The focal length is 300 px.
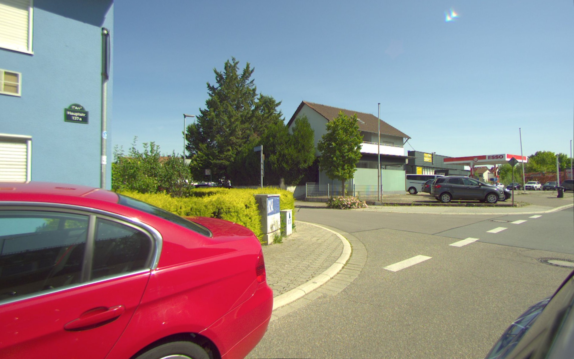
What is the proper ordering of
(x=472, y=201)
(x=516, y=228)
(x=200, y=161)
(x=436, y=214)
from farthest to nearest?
1. (x=200, y=161)
2. (x=472, y=201)
3. (x=436, y=214)
4. (x=516, y=228)

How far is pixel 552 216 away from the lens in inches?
496

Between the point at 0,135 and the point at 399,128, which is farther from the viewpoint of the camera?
the point at 399,128

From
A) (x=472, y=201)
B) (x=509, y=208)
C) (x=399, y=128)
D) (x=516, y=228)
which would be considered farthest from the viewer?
(x=399, y=128)

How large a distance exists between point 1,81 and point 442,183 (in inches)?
799

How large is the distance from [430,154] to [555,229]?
43.5 metres

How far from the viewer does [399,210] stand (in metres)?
15.8

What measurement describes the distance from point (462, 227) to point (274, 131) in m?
20.2

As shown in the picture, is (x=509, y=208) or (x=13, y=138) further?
(x=509, y=208)

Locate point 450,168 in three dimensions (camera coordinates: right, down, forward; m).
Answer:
(28.39, -1.21, 50.30)

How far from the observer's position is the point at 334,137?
18.3 metres

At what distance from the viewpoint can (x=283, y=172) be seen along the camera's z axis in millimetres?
27262

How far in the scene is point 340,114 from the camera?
727 inches

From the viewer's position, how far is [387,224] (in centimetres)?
1021

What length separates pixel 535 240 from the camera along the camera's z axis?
7.47m

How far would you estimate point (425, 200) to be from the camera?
19895 mm

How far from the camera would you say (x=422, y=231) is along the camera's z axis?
8927 mm

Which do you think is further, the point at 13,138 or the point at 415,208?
the point at 415,208

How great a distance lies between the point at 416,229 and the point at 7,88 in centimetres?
1025

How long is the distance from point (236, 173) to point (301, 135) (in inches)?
373

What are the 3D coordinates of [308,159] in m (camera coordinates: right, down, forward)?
(2.35, -1.49, 27.31)

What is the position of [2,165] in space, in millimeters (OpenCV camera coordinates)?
(-5063, -175, 5358)

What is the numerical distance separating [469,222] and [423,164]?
40.5 metres
